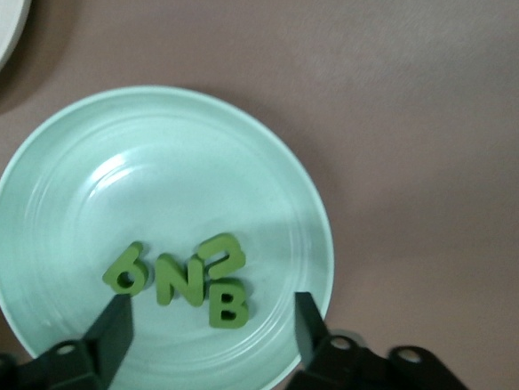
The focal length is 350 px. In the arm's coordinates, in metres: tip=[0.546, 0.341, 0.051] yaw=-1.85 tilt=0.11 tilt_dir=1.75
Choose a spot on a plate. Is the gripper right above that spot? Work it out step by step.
Plate: at (164, 167)
Where the gripper would land: (224, 265)
Error right in the image ≈ -0.036 m
Error up in the image ≈ 0.057 m
Image right, in the arm's axes = (cos(yaw), sin(yaw)) = (cos(-1.85), sin(-1.85)) = (-0.276, -0.961)
Image up, in the arm's axes = (-sin(yaw), cos(yaw)) = (0.961, -0.276)
Move = error right · image right + error up · image up = -0.036 · (-0.276, -0.961) + 0.057 · (0.961, -0.276) = (0.065, 0.019) m
Target = tip + move = (0.546, 0.341) + (0.065, 0.019) = (0.611, 0.360) m
Length of the move = √(0.065² + 0.019²) = 0.068 m
Lined up (within 0.02 m)? 0.068 ≥ 0.02, so no
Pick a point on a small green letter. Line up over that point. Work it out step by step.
Small green letter: at (124, 276)
Where the gripper would land: (224, 265)
Error right in the image ≈ -0.064 m
Error up in the image ≈ -0.012 m
Image right, in the arm's axes = (cos(yaw), sin(yaw)) = (cos(-1.85), sin(-1.85)) = (-0.276, -0.961)
Image up, in the arm's axes = (-sin(yaw), cos(yaw)) = (0.961, -0.276)
Move = error right · image right + error up · image up = -0.064 · (-0.276, -0.961) + (-0.012) · (0.961, -0.276) = (0.006, 0.065) m
Target = tip + move = (0.546, 0.341) + (0.006, 0.065) = (0.552, 0.406) m
Length of the move = √(0.006² + 0.065²) = 0.065 m
Already lined up (within 0.02 m)? 0.065 ≥ 0.02, so no
